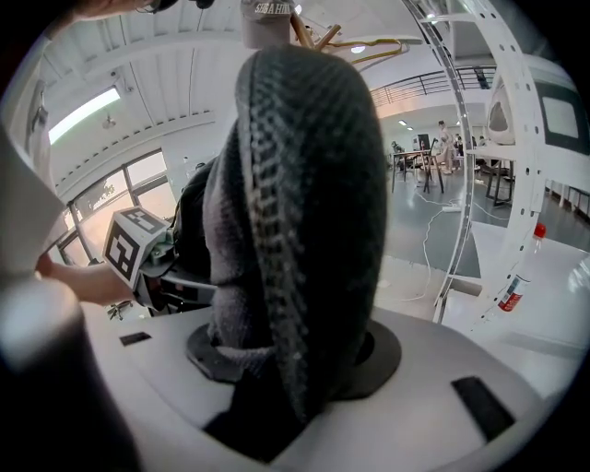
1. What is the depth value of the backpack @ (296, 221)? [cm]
4.4
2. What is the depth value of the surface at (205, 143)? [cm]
219.8
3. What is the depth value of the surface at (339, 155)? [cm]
3.9
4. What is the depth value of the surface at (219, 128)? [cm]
230.1
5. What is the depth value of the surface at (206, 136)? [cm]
219.7
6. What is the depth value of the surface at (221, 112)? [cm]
219.6
